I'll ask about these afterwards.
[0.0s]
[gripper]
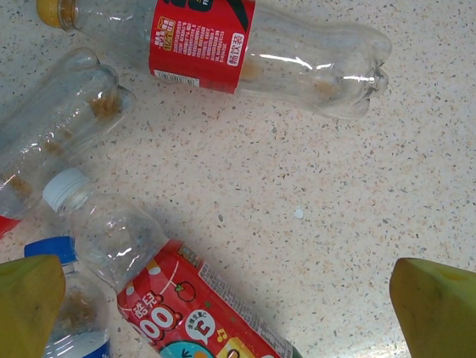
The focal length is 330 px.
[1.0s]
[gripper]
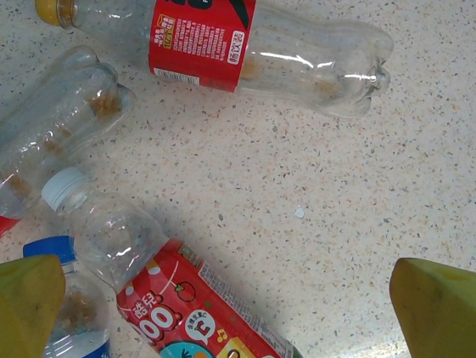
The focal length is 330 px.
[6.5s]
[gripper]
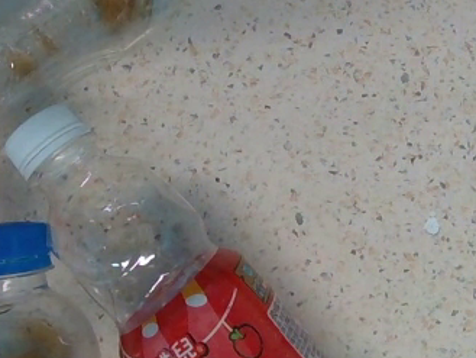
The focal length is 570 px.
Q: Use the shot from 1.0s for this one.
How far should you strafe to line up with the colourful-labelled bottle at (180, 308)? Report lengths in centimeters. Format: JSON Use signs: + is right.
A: {"right_cm": -2.6}
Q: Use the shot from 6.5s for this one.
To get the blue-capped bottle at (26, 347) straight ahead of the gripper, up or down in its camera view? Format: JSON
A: {"answer": "down"}
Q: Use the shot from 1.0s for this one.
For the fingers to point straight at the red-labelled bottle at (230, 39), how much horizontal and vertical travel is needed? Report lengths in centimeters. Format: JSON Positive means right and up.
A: {"right_cm": 0.2, "up_cm": 4.1}
